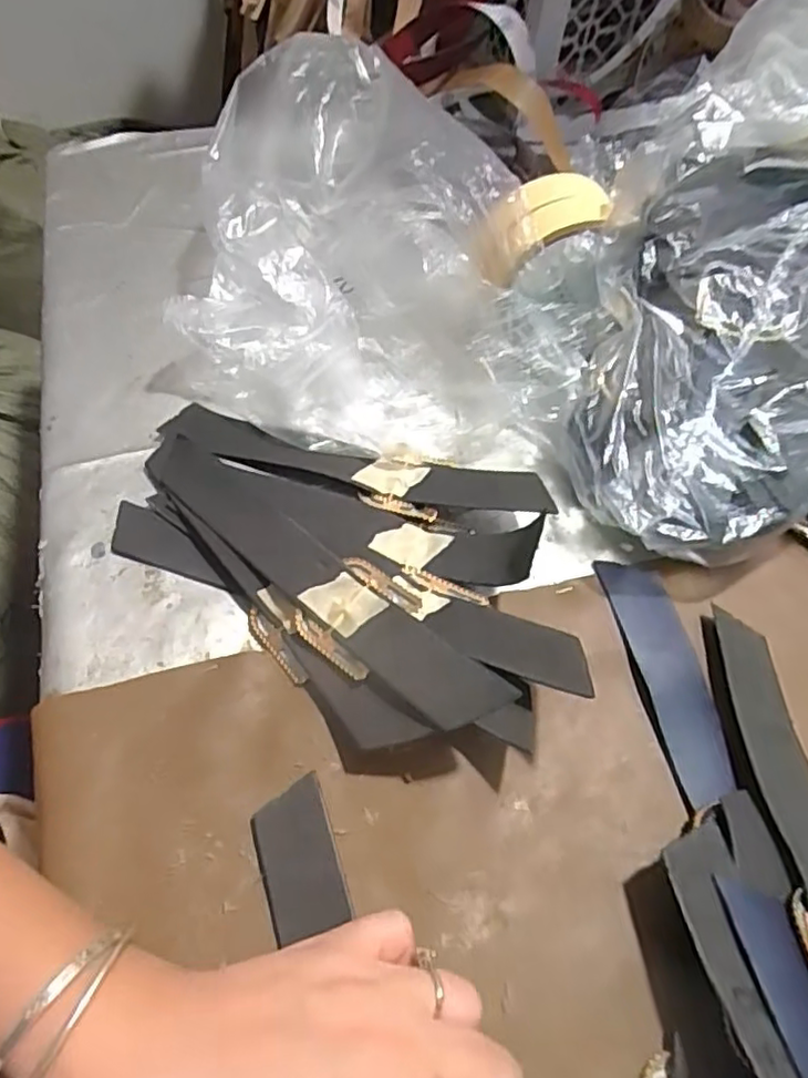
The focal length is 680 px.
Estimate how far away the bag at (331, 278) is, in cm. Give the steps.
Endpoints: (356, 42), (356, 448)
Real span: about 26.5 cm
Apparent span = 448 - 42 = 406 px
Distance from the camera = focal length * real span / apparent span = 680 * 26.5 / 406 = 44.4 cm
